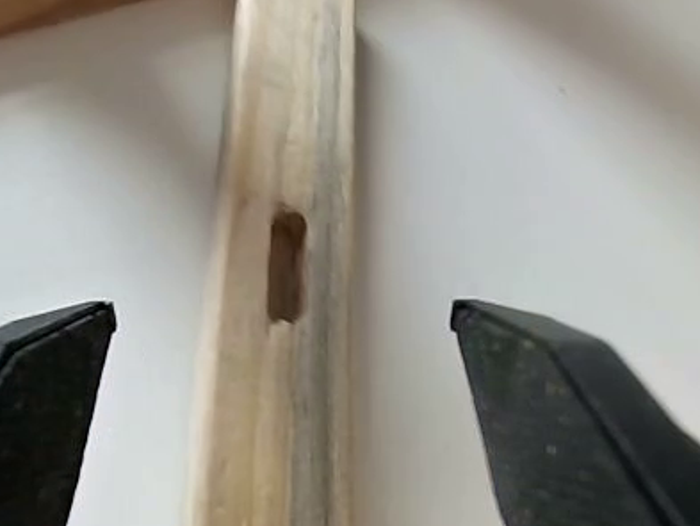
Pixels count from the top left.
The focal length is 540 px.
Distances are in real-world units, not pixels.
Q1. How far is the spot at pixel (196,139) from the spot at pixel (48,22)? A rough figure will do.
A1. It comes to 6 centimeters.

Q2. What's the distance to the spot at pixel (196,139) from the camera position? A rough figure will do.
A2. 15 centimeters or so.

Q3. Depth to the spot at pixel (234,371), please. A rough figure will do.
A3. I'd say 11 centimeters.

Q4. Depth of the spot at pixel (634,400) from the viewer? A rough figure will do.
A4. Around 7 centimeters.

Q5. Answer this for the image: the spot at pixel (65,441) closer to the camera than the spot at pixel (105,150)? Answer yes or no.
A5. Yes.

Q6. When you look at this picture and think about how far things are from the camera, which would you say is nearer, the spot at pixel (244,166) or the spot at pixel (48,22)?
A6. Looks like the spot at pixel (244,166).

